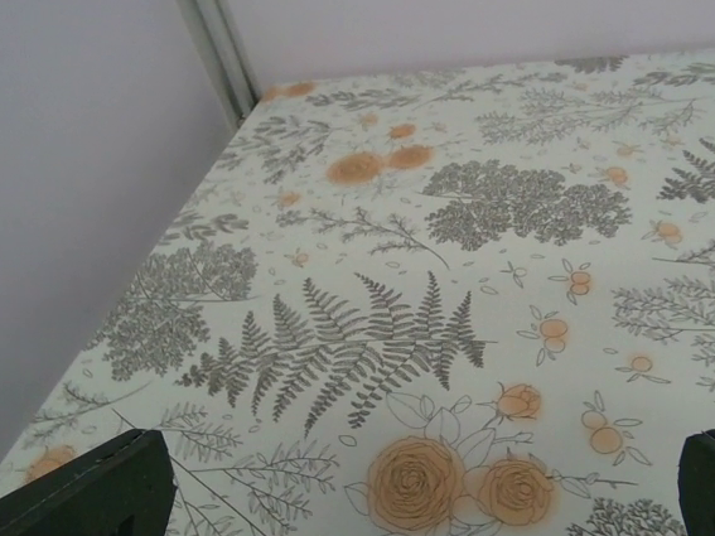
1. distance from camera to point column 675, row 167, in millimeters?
319 mm or so.
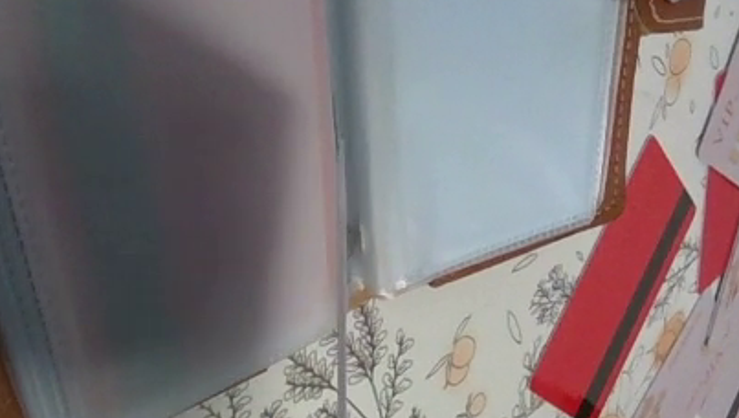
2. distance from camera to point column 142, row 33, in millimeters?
106 mm or so.
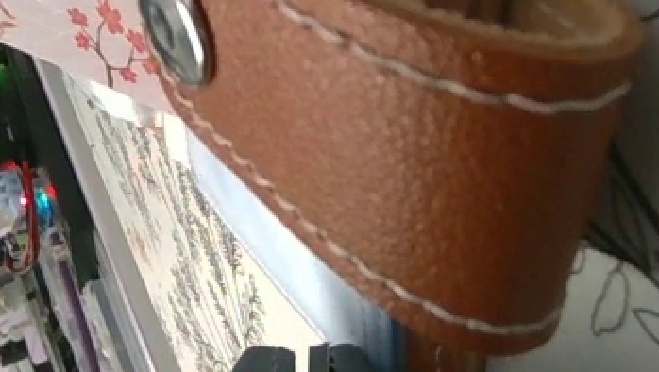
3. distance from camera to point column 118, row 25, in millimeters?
119 mm or so.
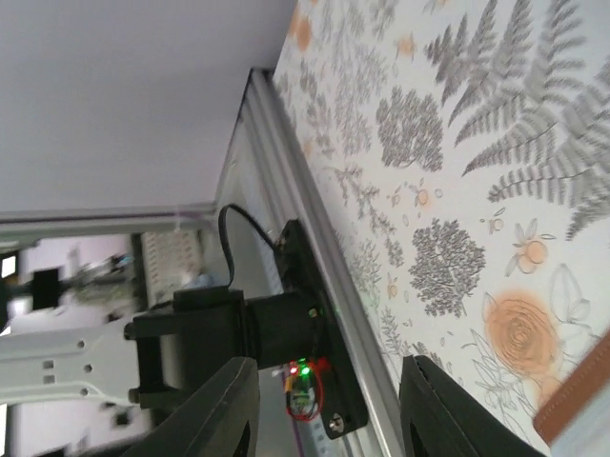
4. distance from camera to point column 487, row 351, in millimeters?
214 mm or so.
